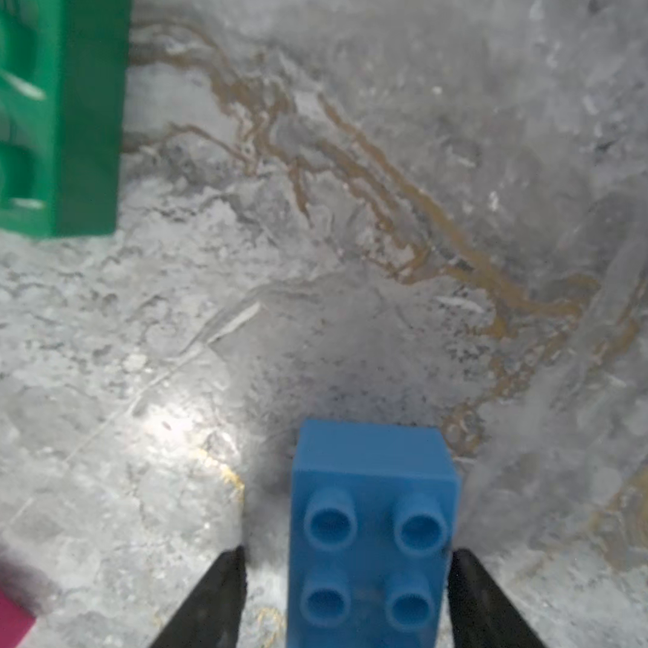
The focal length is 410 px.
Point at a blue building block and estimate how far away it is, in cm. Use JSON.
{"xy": [375, 479], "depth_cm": 7.5}
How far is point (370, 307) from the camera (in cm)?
8.7
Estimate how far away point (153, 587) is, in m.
0.104
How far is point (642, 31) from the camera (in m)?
0.075
